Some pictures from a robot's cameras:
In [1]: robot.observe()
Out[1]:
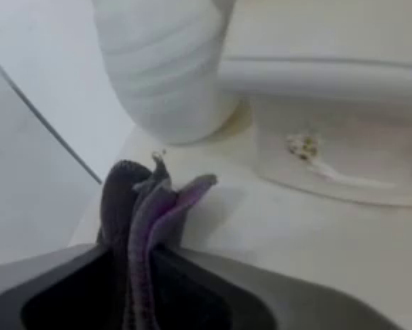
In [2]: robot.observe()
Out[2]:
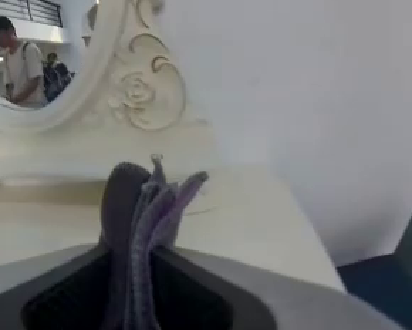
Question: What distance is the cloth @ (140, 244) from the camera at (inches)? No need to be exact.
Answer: 4in

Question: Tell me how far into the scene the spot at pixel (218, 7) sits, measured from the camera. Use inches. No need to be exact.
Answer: 13in

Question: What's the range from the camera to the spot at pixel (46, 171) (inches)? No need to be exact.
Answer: 11in

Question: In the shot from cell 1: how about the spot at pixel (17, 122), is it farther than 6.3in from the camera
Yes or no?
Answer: yes

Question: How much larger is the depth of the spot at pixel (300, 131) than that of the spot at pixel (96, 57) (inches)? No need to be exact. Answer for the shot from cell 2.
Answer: 6in

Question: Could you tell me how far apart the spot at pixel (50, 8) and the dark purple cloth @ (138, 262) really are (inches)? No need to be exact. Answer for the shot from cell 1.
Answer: 12in

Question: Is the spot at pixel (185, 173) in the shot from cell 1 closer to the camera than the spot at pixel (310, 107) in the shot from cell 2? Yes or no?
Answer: yes

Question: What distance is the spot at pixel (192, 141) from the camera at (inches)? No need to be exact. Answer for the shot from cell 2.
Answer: 16in

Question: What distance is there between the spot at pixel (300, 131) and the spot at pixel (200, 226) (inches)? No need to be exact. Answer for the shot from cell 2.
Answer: 11in

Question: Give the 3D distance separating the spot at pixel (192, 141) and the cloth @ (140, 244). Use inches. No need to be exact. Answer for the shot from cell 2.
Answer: 12in

